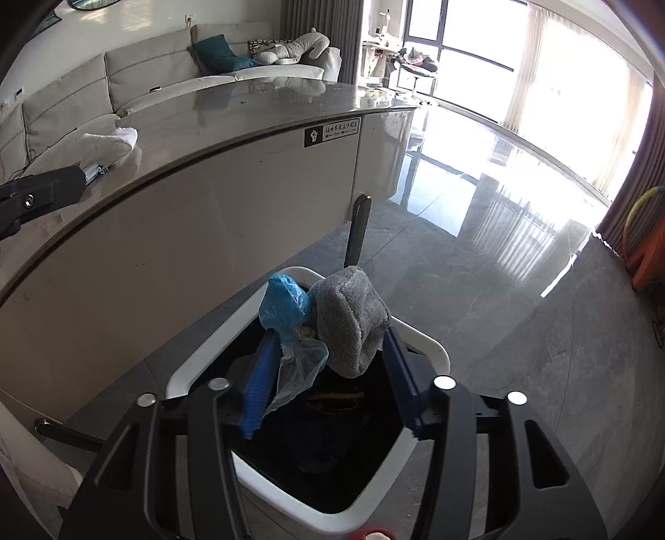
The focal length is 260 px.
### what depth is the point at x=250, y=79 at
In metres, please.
0.674

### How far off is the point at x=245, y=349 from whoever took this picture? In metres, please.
0.232

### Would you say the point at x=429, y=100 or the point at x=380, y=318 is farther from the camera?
point at x=429, y=100

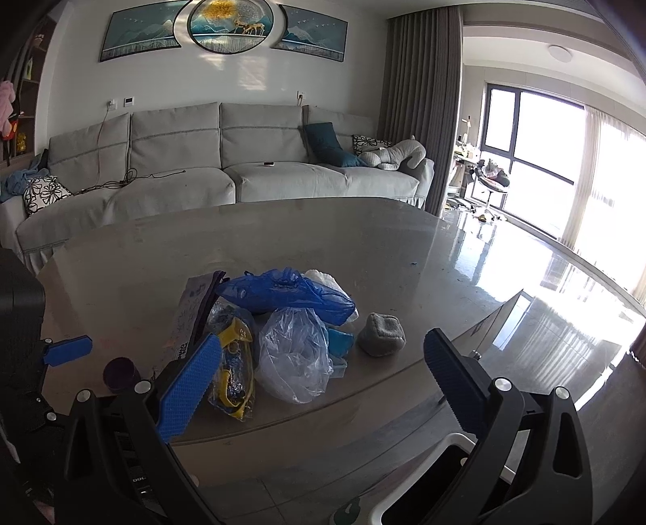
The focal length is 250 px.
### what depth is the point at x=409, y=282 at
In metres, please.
0.421

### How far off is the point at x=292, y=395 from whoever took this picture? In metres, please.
0.184

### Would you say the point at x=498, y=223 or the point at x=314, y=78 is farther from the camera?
point at x=498, y=223

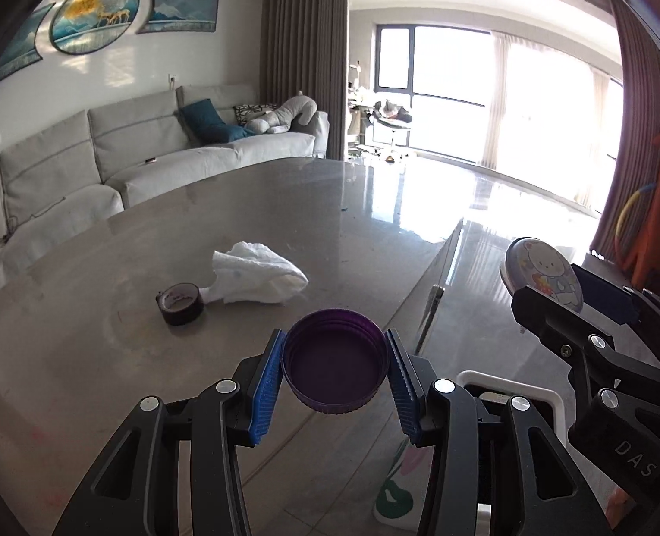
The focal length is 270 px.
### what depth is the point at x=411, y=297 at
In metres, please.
0.272

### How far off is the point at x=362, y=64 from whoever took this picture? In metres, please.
3.064

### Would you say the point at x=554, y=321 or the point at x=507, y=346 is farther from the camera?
point at x=507, y=346

